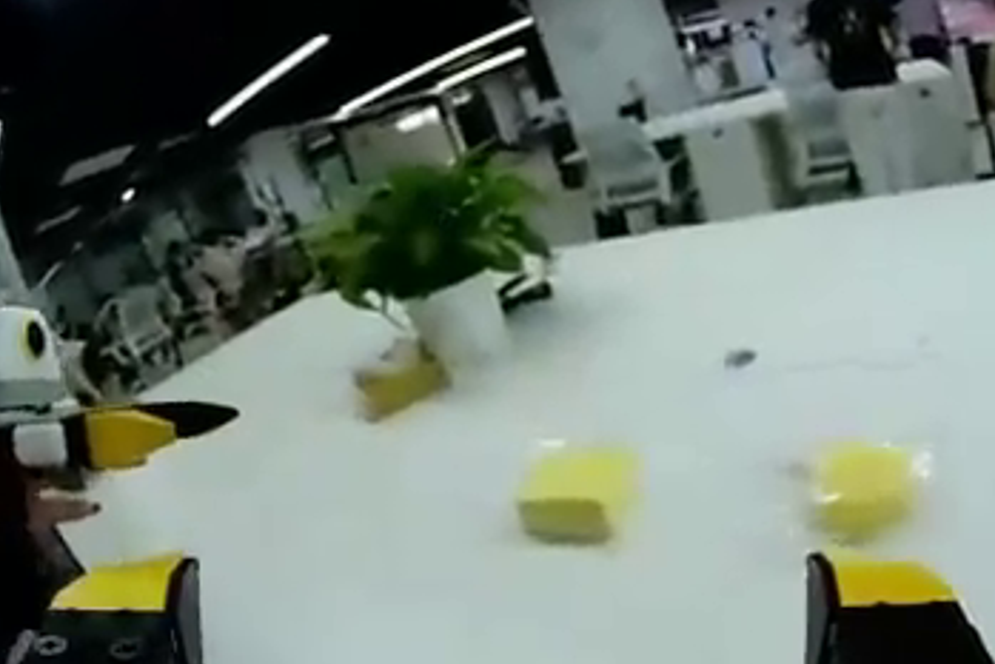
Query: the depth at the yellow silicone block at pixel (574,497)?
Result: Approx. 463 mm
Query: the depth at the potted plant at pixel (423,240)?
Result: Approx. 797 mm
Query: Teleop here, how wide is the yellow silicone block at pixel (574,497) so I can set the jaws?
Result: Approx. 95 mm
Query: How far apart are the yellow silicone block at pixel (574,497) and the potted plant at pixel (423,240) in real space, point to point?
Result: Approx. 440 mm
